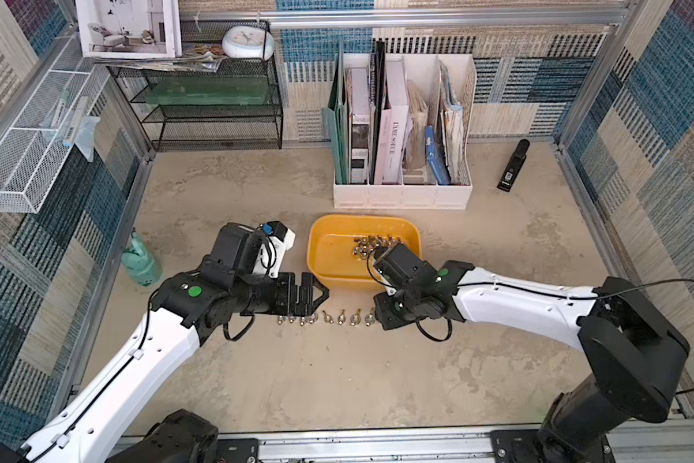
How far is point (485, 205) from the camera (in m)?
1.09
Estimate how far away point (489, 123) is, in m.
1.24
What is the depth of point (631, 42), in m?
0.98
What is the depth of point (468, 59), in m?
1.03
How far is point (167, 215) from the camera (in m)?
1.10
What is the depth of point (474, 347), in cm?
88.0
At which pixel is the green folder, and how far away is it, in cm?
(337, 107), 85.6 cm
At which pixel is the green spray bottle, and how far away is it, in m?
(146, 269), 0.928 m
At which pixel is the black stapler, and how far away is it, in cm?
(514, 168), 112.1 cm
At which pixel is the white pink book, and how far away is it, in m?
(391, 144), 1.015 m
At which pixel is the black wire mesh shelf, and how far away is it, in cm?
(230, 107), 116.2 cm
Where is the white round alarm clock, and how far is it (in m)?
(240, 41), 0.909 m
